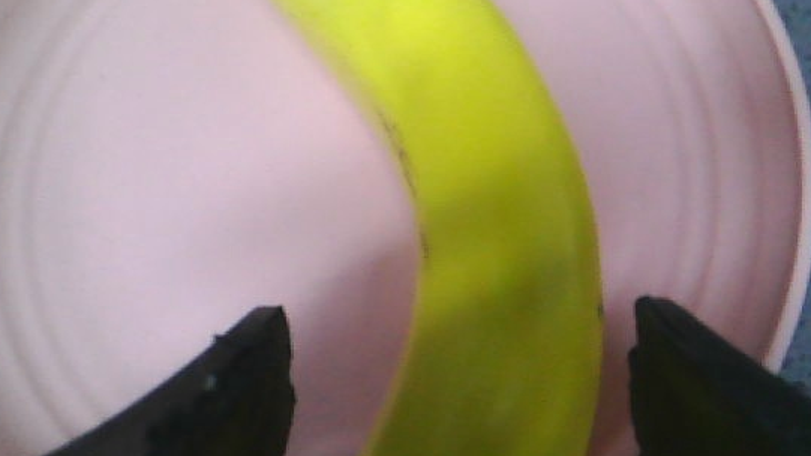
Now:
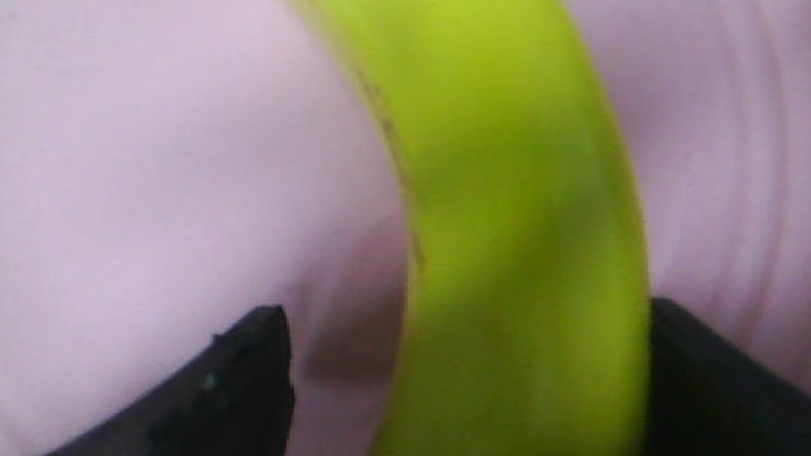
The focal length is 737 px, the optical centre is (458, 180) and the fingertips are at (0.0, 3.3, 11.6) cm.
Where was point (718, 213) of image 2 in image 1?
[665, 231]
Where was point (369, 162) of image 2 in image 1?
[389, 197]
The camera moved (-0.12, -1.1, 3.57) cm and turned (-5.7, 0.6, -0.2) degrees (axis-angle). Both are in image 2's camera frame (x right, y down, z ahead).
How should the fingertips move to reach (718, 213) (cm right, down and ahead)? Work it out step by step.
In image 1: (665, 231)
Lens distortion: small
Without the rotation = (665, 231) rotated by (5.7, -0.6, 0.2) degrees = (656, 158)
Disparity in x = 656 − 718 = -62 px
Pixels from centre = 656 − 458 = 198 px
Depth = (focal length × move right − pixels from centre × move ahead) / disparity = (737 × (-0.12) − 198 × 3.57) / (-62) = (-88.44 − 706.86) / (-62) = -795.3 / (-62) = 12.8 cm
Right of the camera = (x − centre x) × depth / focal length = (718 − 458) × 12.8 / 737 = 4.5 cm
Down from the camera = (y − centre y) × depth / focal length = (213 − 180) × 12.8 / 737 = 0.6 cm
From the fingertips = (right, down, depth) − fingertips = (4.5, 0.6, 12.8) − (0.0, 3.3, 11.6) = (4.5, -2.7, 1.2) cm
Between the fingers? no
